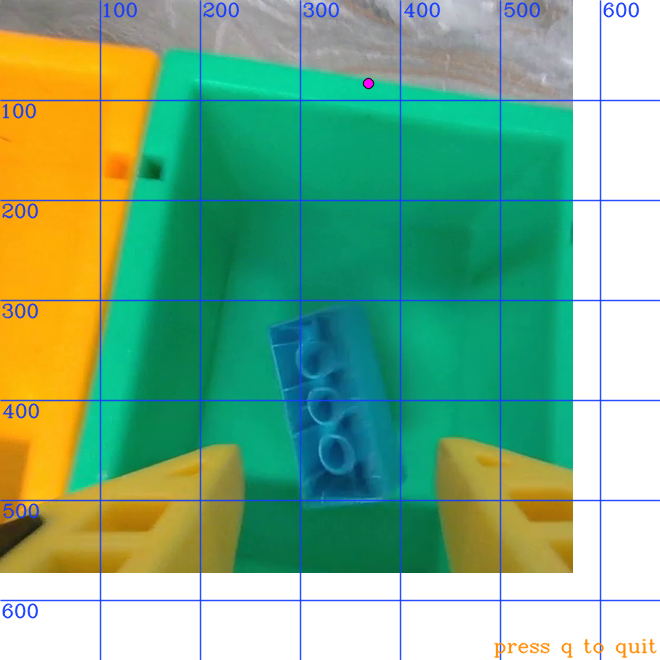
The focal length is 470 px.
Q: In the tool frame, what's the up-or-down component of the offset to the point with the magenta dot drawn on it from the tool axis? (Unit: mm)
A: up 68 mm
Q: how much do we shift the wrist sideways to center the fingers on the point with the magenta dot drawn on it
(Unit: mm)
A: right 8 mm
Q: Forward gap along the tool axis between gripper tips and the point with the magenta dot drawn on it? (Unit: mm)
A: approx. 67 mm
